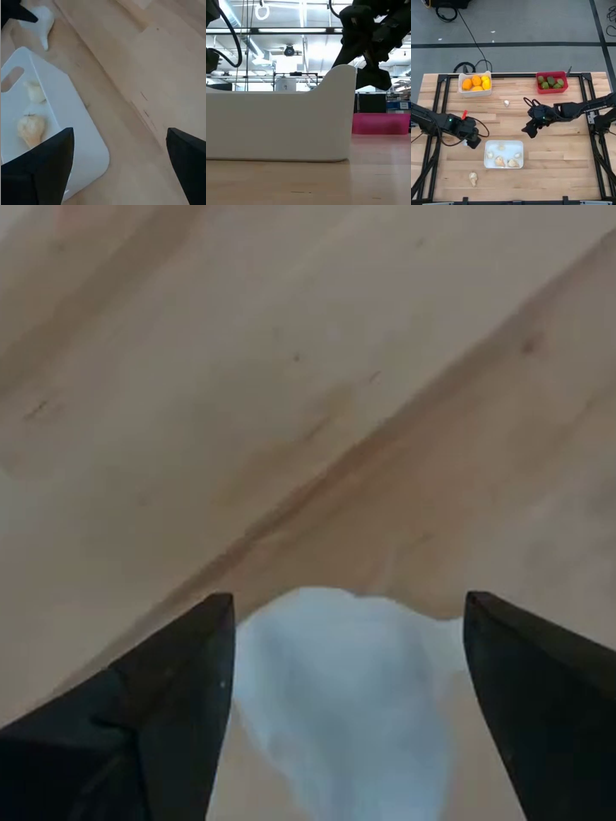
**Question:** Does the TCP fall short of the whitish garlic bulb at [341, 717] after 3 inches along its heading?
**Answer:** No.

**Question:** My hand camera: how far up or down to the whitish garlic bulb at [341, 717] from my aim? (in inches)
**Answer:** 2.0 down

